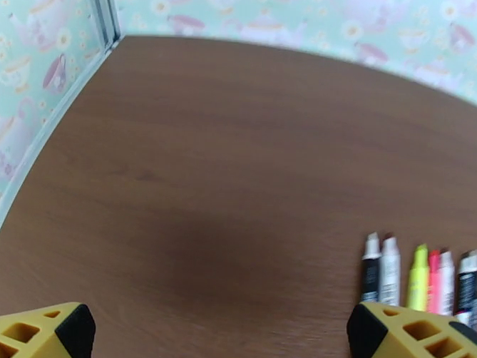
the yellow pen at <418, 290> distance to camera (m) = 0.207
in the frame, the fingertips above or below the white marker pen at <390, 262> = below
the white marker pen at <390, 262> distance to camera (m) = 0.222
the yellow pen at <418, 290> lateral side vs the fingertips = right
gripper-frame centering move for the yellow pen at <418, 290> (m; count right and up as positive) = +0.169, -0.102
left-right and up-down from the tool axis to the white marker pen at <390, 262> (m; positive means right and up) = +0.141, -0.086
